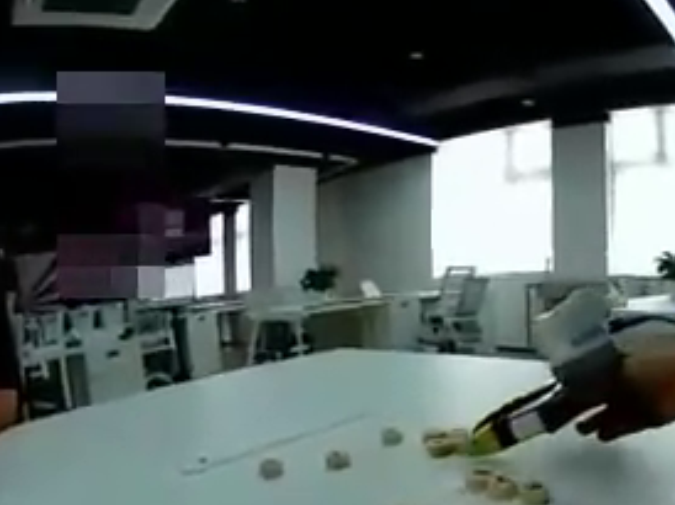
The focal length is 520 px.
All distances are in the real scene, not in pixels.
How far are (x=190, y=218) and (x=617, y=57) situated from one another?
3.492m

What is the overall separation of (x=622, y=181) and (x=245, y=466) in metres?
4.841

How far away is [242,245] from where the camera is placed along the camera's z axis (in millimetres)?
7181

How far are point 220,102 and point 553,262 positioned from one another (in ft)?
11.816

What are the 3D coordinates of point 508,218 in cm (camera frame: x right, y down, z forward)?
(185.0, -39.9, 550.4)

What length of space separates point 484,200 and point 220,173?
3674 mm

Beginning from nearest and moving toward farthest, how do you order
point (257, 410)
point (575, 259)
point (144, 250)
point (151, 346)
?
1. point (257, 410)
2. point (144, 250)
3. point (151, 346)
4. point (575, 259)

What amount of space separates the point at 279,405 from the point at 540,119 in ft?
17.237

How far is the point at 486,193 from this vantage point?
5.768 meters

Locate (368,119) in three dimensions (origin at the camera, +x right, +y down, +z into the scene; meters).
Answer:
(0.247, -1.406, 5.465)

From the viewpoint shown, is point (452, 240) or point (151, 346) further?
point (452, 240)

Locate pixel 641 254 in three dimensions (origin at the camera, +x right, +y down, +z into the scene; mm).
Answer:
(2738, -54, 4176)

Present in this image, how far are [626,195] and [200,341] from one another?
14.976 feet

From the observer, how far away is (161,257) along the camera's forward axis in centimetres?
335.6

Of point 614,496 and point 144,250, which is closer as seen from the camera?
point 614,496

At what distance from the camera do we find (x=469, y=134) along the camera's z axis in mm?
6047

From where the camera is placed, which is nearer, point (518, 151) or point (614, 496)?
point (614, 496)

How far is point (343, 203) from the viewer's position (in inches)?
292.94

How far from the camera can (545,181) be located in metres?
5.177

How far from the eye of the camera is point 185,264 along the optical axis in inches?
136.24

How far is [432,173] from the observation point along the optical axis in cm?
637.2

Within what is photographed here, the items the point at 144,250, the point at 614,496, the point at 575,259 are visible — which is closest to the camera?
the point at 614,496

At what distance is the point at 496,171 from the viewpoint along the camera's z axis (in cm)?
570.4
